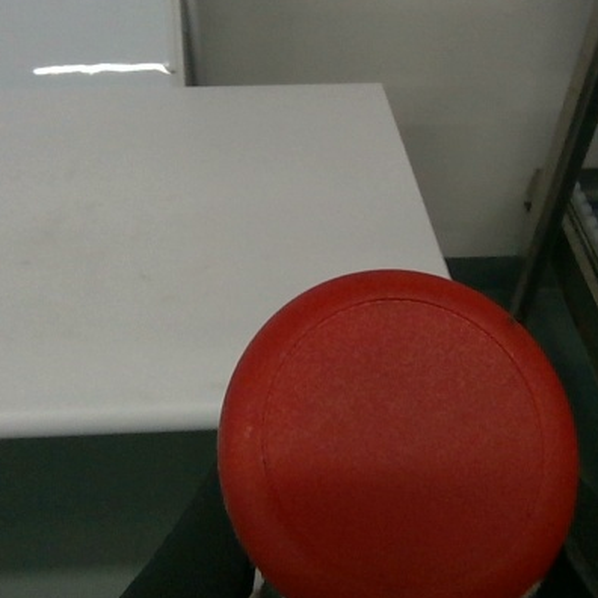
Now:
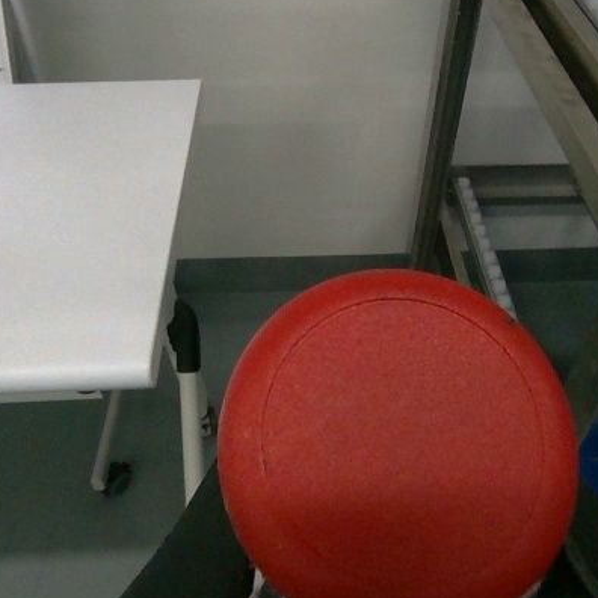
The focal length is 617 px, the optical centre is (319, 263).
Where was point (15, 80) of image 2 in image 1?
[187, 82]
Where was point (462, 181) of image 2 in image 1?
[576, 185]
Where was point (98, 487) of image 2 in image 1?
hidden
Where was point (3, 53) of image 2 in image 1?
[178, 54]
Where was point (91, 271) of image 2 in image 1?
hidden
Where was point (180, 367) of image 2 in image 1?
hidden
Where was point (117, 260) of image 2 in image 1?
hidden
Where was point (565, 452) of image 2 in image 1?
on the gripper
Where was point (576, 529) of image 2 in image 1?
on the gripper
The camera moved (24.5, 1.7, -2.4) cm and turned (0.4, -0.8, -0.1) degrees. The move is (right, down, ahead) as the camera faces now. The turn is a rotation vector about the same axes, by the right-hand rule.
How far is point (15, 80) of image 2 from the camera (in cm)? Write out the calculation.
In image 1: (187, 82)
Lens distortion: small
With the camera's turn undone = (187, 82) rotated by (-0.4, 0.8, 0.1) degrees = (197, 87)
Disparity in x = 197 - 15 = 182 px
Pixels from centre = 197 - 319 = -122 px
Depth = (focal length * move right - pixels from centre * move ahead) / disparity = (617 * 24.5 - (-122) * (-2.4)) / 182 = (15116.5 - 292.8) / 182 = 14823.7 / 182 = 81.4 cm
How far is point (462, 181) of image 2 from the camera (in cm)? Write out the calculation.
In image 1: (576, 185)
Lens distortion: small
With the camera's turn undone = (576, 185) rotated by (-0.4, 0.8, 0.1) degrees = (586, 189)
Disparity in x = 586 - 462 = 124 px
Pixels from centre = 586 - 319 = 267 px
Depth = (focal length * move right - pixels from centre * move ahead) / disparity = (617 * 24.5 - 267 * (-2.4)) / 124 = (15116.5 - (-640.8)) / 124 = 15757.3 / 124 = 127.1 cm
